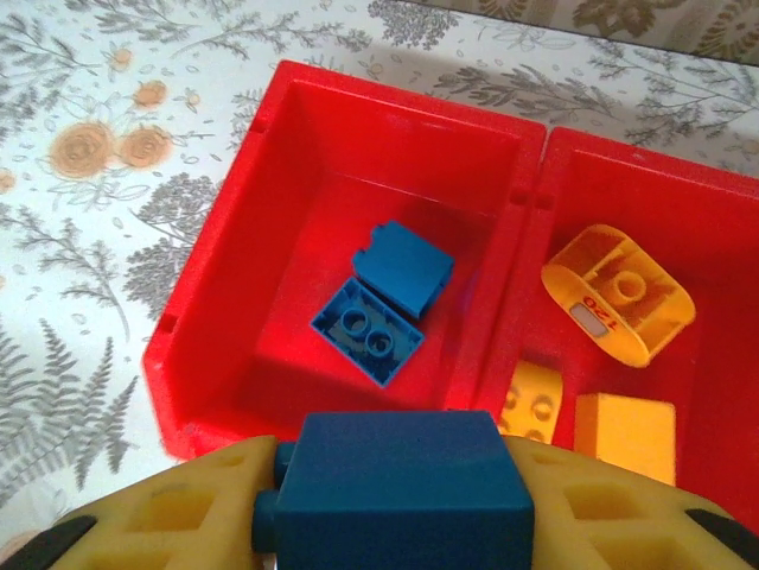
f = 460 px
(1) Which direction, left or right, in the image should the plain-faced blue brick at (403, 266) be carried to place it onto the plain orange block at (627, 437)?
Solution: right
(2) Bucketing x into two bins where bin 0 is the right half, which does the plain orange block at (627, 437) fall in, column 1 or column 0?
Solution: column 0
